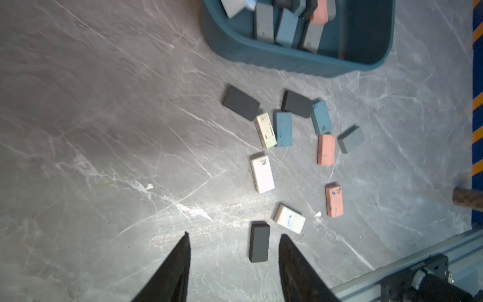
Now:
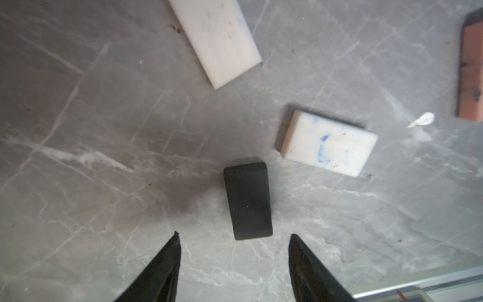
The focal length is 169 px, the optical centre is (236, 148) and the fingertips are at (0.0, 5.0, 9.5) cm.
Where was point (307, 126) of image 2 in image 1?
[285, 211]
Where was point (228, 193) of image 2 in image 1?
[251, 237]
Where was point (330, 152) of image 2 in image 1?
[291, 222]
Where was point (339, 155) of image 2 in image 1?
[294, 224]
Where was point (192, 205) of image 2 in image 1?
[232, 242]
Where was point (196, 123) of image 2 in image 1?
[245, 203]
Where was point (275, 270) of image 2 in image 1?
[261, 288]
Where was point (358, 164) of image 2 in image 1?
[299, 229]
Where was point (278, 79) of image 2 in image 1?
[276, 192]
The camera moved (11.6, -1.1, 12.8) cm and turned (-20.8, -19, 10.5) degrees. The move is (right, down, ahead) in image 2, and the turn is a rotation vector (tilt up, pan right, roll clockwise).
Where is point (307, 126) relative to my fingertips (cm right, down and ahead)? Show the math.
Same point in image 1: (285, 211)
Lens distortion: small
Without the rotation = (285, 211) rotated by (20.8, 19, -10.5) degrees = (357, 135)
Shift in x = 357 - 307 = 50 px
Pixels from centre = 357 - 236 = 121 px
Depth = (focal length * move right - pixels from centre * move ahead) / shift = (169 * 11.6 - 121 * 12.8) / 50 = (1960.4 - 1548.8) / 50 = 411.6 / 50 = 8.2 cm
Right of the camera = (x - centre x) * depth / focal length = (307 - 236) * 8.2 / 169 = 3.4 cm
Down from the camera = (y - centre y) * depth / focal length = (126 - 148) * 8.2 / 169 = -1.1 cm
Offset = (right, down, depth) - fingertips = (3.4, -1.1, 8.2) - (0.0, 5.0, 9.5) = (3.4, -6.1, -1.3) cm
Would closing now pinch that exact spot? no
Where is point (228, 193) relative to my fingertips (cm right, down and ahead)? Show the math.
Same point in image 1: (251, 237)
Lens distortion: small
Without the rotation = (251, 237) rotated by (20.8, 19, -10.5) degrees = (317, 164)
Shift in x = 317 - 228 = 89 px
Pixels from centre = 317 - 236 = 81 px
Depth = (focal length * move right - pixels from centre * move ahead) / shift = (169 * 11.6 - 81 * 12.8) / 89 = (1960.4 - 1036.8) / 89 = 923.6 / 89 = 10.4 cm
Right of the camera = (x - centre x) * depth / focal length = (228 - 236) * 10.4 / 169 = -0.5 cm
Down from the camera = (y - centre y) * depth / focal length = (193 - 148) * 10.4 / 169 = 2.8 cm
Offset = (right, down, depth) - fingertips = (-0.5, 2.8, 10.4) - (0.0, 5.0, 9.5) = (-0.5, -2.2, 0.9) cm
Would closing now pinch that exact spot? no
